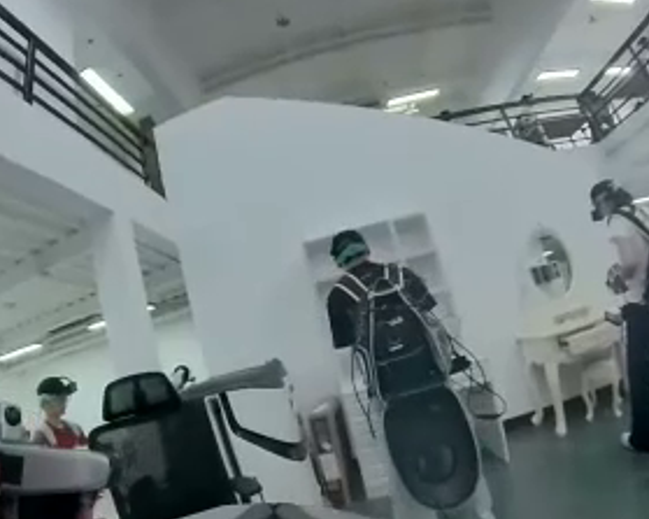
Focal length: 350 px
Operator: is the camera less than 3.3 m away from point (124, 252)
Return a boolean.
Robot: true
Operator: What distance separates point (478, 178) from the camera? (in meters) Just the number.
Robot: 2.863
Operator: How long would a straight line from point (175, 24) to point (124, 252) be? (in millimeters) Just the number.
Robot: 3306
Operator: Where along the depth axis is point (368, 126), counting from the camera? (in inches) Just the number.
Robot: 115.8
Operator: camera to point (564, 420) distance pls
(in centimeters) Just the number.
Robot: 219.2
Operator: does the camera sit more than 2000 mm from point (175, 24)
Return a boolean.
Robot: true
